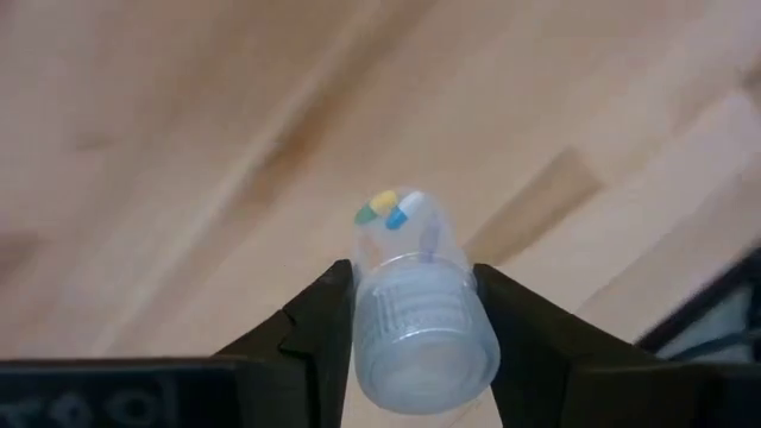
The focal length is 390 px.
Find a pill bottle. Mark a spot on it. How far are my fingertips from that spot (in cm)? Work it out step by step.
Where the fingertips would meet: pixel (419, 284), depth ≈ 11.0 cm
Pill bottle: pixel (426, 346), depth ≈ 8.3 cm
Forward = object depth - fingertip depth = 8.3 - 11.0 = -2.7 cm
Right of the fingertips ≈ -0.1 cm
Down from the fingertips ≈ 0.9 cm
Distance = sqrt(forward^2 + right^2 + down^2) = sqrt((-2.7)^2 + (-0.1)^2 + 0.9^2) = 2.8 cm
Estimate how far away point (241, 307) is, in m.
0.179
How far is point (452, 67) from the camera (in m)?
0.152
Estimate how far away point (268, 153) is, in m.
0.153
